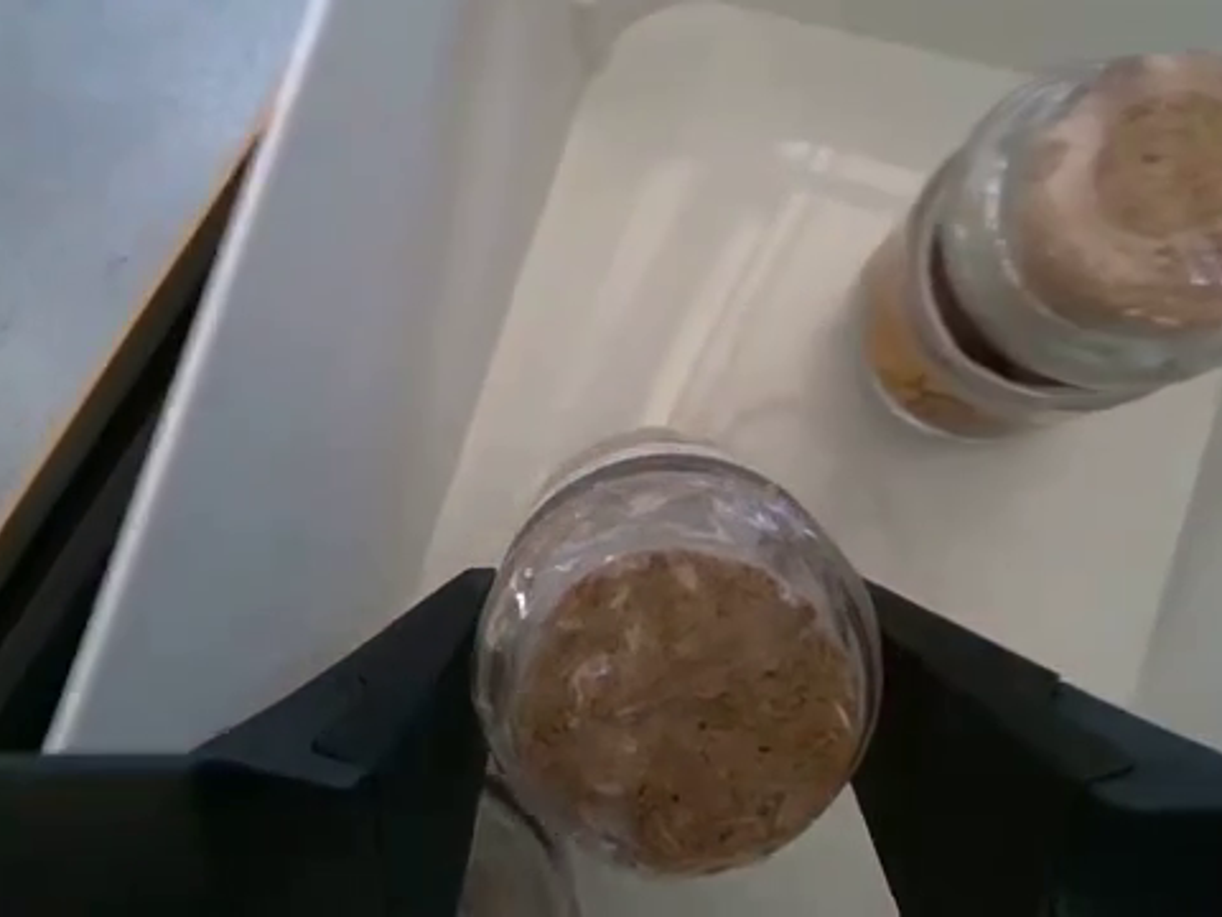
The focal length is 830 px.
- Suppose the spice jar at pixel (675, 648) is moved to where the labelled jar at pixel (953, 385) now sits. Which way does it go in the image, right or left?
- Right.
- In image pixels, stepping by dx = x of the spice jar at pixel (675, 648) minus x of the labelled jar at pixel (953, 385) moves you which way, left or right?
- Left.
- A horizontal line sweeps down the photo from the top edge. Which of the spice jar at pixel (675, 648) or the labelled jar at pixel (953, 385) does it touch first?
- The labelled jar.
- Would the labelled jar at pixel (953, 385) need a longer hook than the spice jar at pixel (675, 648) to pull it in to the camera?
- Yes.
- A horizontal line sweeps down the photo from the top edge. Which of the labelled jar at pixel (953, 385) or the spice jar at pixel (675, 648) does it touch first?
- The labelled jar.
